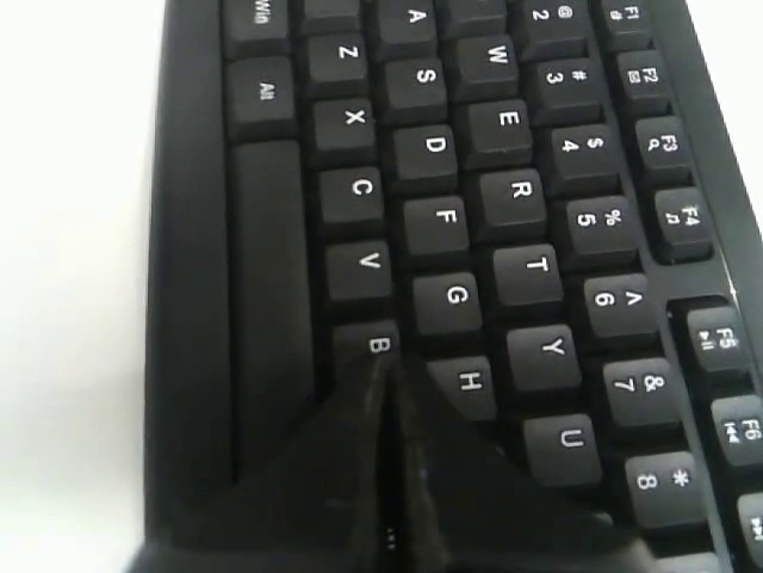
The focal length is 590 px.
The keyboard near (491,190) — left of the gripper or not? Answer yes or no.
no
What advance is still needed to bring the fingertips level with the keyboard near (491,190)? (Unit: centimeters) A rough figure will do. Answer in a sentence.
Moving straight along its axis, the tool tip reaches the level of the keyboard near (491,190) after 4 centimeters.
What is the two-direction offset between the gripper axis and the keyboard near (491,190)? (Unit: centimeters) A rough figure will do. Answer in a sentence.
Aligning the claw with the keyboard near (491,190) in the gripper frame takes 3 centimeters right and 4 centimeters up.
